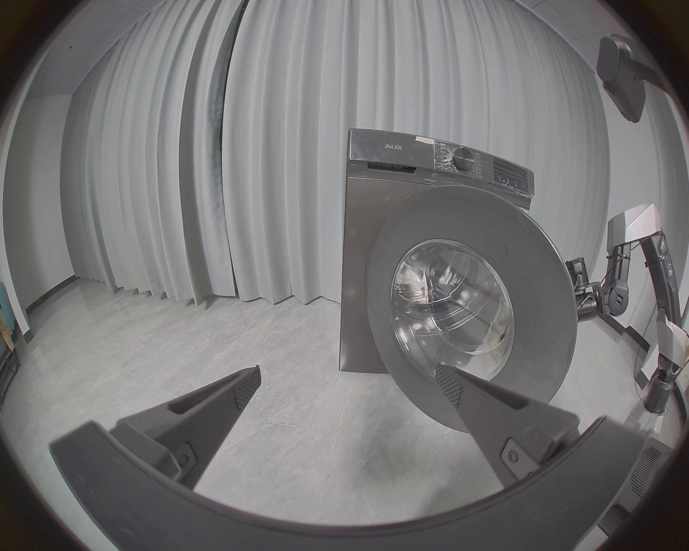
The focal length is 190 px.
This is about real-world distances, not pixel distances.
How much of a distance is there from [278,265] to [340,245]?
393 millimetres

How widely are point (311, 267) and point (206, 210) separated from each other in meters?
0.70

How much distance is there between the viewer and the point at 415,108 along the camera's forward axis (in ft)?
2.33

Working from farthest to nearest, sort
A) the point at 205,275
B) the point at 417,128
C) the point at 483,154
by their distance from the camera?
the point at 205,275 > the point at 417,128 > the point at 483,154

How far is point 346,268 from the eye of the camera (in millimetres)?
524

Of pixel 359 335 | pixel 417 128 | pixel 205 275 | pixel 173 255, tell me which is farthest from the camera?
pixel 205 275

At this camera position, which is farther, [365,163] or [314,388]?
[314,388]

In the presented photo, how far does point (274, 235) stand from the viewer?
0.99 meters

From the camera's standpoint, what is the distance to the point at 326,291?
113.3 centimetres

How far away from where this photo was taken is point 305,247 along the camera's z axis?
100.5 centimetres

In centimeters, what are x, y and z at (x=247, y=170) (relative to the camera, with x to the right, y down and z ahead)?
(-52.5, -56.9, 85.9)

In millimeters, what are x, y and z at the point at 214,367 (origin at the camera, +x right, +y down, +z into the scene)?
(-568, 401, 667)

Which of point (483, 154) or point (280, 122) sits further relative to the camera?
point (280, 122)

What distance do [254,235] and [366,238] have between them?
77.7 centimetres

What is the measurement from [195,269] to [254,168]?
0.69 meters

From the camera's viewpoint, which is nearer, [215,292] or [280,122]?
[280,122]

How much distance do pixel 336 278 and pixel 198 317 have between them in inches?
35.11

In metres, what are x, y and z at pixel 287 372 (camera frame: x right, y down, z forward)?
(-0.233, 0.400, 0.704)

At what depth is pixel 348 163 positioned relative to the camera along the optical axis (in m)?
0.41

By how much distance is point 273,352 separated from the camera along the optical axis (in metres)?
0.79

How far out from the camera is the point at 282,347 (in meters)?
0.83

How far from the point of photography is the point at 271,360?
751 millimetres

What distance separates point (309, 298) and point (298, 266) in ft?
0.71
